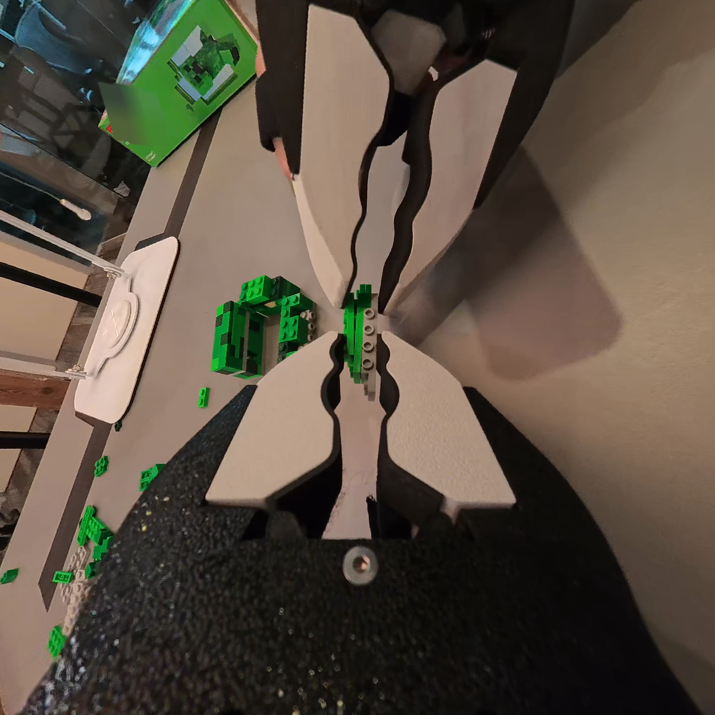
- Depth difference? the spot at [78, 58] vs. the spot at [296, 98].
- 233 cm
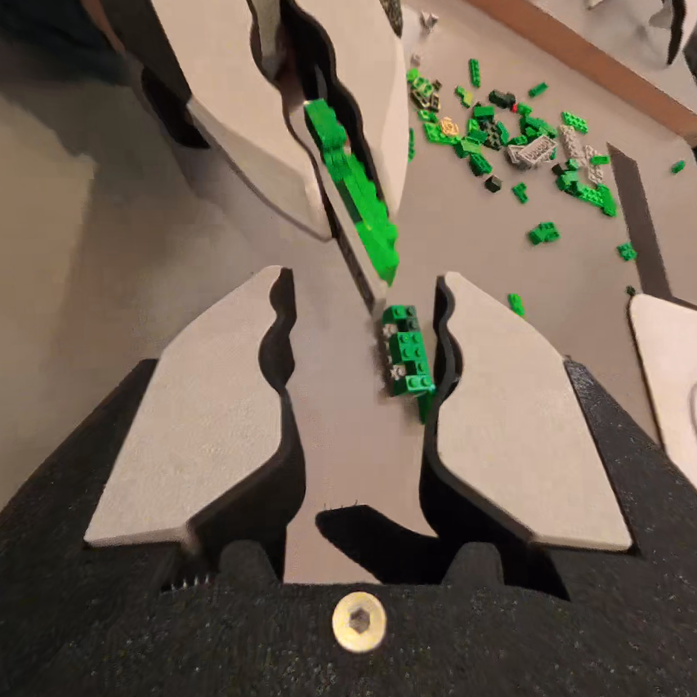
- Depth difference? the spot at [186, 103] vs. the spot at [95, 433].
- 5 cm
